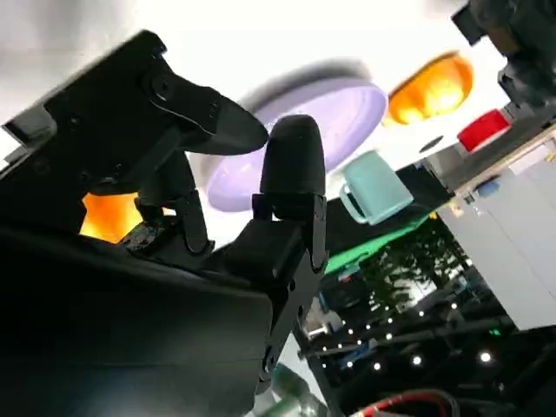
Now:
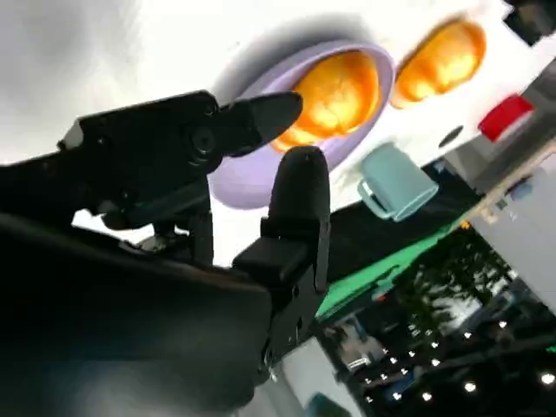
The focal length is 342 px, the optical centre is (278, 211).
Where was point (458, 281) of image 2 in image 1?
[419, 265]
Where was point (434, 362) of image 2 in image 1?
[388, 336]
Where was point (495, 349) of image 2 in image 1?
[444, 328]
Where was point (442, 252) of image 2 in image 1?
[408, 238]
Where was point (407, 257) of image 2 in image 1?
[376, 245]
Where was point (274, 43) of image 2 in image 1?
[280, 76]
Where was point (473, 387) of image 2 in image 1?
[419, 360]
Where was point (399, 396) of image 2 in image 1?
[351, 365]
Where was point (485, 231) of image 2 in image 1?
[450, 222]
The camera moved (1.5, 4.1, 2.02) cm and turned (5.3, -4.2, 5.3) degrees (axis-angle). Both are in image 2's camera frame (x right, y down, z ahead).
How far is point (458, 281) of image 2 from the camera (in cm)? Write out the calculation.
In image 1: (419, 265)
Lens distortion: small
Without the rotation = (419, 265) rotated by (-5.3, 4.2, -5.3) degrees = (458, 285)
Shift in y = 285 - 281 = 4 px, too small to triangulate
Estimated depth ≈ 402.0 cm
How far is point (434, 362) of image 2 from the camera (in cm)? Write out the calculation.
In image 1: (388, 336)
Lens distortion: small
Without the rotation = (388, 336) rotated by (-5.3, 4.2, -5.3) degrees = (435, 365)
Shift in y = 365 - 362 = 3 px, too small to triangulate
Estimated depth ≈ 416.4 cm
